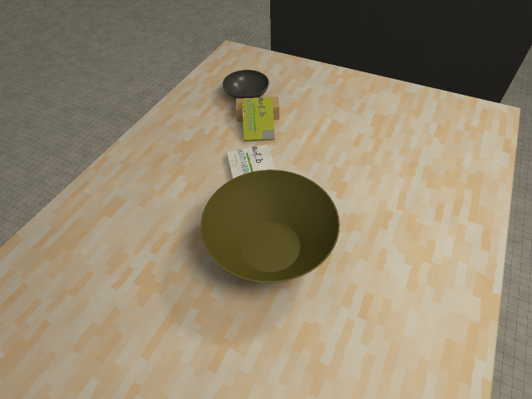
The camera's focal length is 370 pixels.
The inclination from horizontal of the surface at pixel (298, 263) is 49 deg.
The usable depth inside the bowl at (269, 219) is 59 millimeters.
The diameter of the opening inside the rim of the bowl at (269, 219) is 168 millimeters.
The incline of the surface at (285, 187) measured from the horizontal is 56 deg.
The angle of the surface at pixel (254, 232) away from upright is 90 deg.
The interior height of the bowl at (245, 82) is 27 millimeters.
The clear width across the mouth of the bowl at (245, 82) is 85 millimeters.
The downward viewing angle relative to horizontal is 51 deg.
